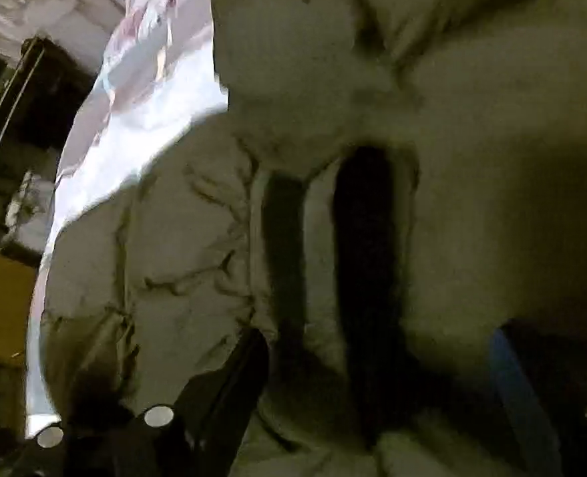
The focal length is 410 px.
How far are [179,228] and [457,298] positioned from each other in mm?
209

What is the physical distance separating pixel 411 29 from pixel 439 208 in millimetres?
113

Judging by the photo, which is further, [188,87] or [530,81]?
[188,87]

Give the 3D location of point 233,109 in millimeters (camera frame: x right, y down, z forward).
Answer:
(-50, -100, 311)

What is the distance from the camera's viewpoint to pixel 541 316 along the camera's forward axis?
0.150 m

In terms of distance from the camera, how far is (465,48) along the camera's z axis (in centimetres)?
20.5

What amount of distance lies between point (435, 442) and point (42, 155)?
6.680 feet

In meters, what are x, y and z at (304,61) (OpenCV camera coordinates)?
(0.004, -0.116, 0.255)

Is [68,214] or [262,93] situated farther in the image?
[68,214]

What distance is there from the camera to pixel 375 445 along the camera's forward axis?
0.581 feet

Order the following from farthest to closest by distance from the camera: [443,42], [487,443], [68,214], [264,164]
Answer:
[68,214], [264,164], [443,42], [487,443]

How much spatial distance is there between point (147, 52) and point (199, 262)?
0.520 metres

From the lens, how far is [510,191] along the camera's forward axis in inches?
6.87

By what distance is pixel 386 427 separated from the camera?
17.8cm

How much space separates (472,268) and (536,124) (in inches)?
3.15

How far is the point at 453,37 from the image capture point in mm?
211

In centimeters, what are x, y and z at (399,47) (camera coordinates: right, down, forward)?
(6.0, -11.6, 22.4)

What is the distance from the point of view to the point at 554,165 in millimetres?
162

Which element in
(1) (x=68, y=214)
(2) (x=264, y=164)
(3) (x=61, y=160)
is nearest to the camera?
(2) (x=264, y=164)

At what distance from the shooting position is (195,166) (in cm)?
31.9

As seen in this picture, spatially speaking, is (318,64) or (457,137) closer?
(457,137)

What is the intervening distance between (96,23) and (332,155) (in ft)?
4.943

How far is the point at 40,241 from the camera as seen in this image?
1.266 m
